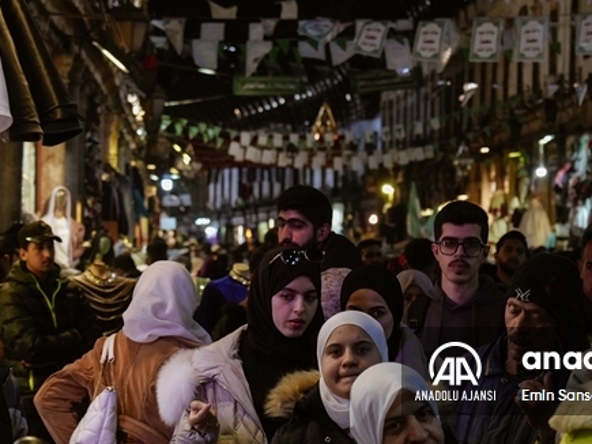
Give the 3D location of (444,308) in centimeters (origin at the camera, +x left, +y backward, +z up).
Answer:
(-71, -723, -41)

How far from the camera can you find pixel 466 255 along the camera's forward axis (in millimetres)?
7173

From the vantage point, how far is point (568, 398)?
407 centimetres

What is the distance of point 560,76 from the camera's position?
120ft

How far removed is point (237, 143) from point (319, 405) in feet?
140

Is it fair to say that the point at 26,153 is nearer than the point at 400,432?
No

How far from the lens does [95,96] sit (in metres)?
30.9

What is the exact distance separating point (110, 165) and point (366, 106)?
38.3 meters

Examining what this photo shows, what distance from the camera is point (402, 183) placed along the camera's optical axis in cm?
6239

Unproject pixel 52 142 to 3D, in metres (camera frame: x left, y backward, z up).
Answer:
(0.80, -4.96, 0.26)

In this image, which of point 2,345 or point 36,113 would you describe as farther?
point 2,345

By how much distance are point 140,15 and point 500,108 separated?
21.7 m

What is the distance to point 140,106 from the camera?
39.6m

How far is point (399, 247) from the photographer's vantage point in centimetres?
2039

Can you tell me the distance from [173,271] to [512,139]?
121 feet

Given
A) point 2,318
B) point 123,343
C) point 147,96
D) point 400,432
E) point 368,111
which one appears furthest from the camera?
point 368,111

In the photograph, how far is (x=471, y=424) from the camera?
17.7ft

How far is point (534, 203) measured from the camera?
3678 centimetres

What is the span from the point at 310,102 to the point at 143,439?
71.2 meters

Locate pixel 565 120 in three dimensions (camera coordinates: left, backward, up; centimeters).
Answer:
(-649, -3619, 244)

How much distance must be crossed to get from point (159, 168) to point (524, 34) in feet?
123

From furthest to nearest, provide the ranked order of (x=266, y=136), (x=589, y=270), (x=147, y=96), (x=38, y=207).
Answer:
(x=266, y=136)
(x=147, y=96)
(x=38, y=207)
(x=589, y=270)

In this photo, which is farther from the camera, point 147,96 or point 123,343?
point 147,96
